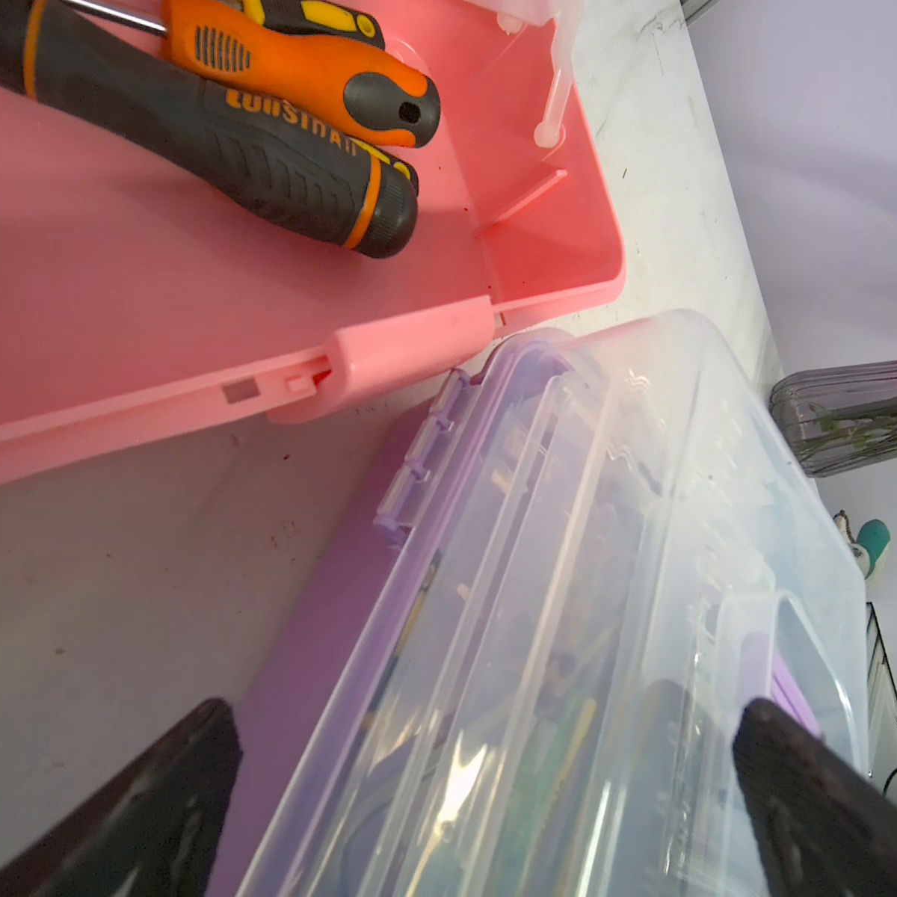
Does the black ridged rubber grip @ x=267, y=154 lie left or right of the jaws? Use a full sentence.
Measured against the claw, the black ridged rubber grip @ x=267, y=154 lies left.
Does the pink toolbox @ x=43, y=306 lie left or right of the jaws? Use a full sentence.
Measured against the claw, the pink toolbox @ x=43, y=306 lies left.
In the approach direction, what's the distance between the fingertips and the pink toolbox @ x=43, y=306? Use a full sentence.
The remaining forward travel before the fingers are even with the pink toolbox @ x=43, y=306 is 7.2 cm.
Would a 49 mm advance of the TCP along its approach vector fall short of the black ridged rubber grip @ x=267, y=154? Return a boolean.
True
